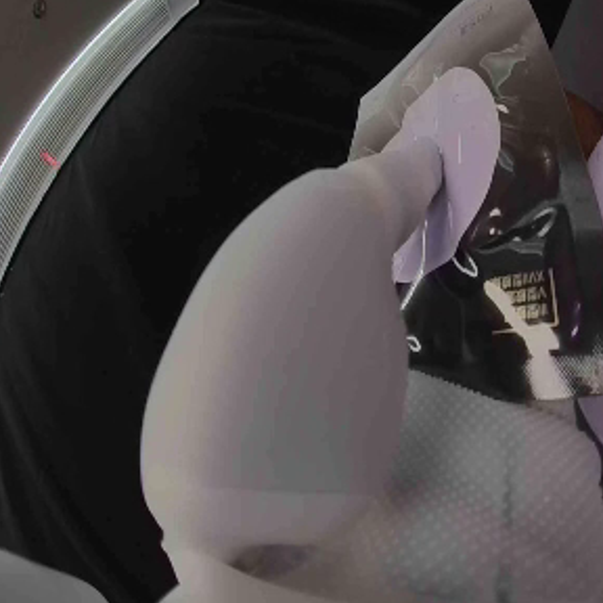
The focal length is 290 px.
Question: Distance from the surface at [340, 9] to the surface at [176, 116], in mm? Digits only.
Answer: 745

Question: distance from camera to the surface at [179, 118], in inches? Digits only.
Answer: 36.5

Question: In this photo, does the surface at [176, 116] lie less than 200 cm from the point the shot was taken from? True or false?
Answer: True

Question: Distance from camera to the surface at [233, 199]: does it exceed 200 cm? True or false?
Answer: False

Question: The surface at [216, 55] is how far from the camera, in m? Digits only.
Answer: 0.990

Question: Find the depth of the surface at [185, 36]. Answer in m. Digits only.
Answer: 1.096

